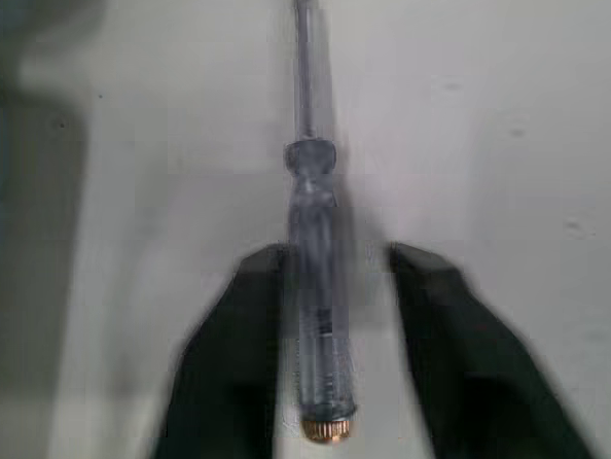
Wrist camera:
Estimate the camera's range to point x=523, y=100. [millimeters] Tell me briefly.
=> Point x=523, y=100 appears at a camera distance of 106 millimeters.
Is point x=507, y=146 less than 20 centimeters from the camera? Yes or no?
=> yes
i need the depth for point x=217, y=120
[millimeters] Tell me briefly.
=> The z-distance from the camera to point x=217, y=120 is 101 millimeters.
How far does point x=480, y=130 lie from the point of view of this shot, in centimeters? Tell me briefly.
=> From the viewpoint of this photo, point x=480, y=130 is 10.5 centimeters away.
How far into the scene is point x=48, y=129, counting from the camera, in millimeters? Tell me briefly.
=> The distance from the camera to point x=48, y=129 is 98 millimeters.
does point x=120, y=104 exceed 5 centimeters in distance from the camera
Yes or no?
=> yes
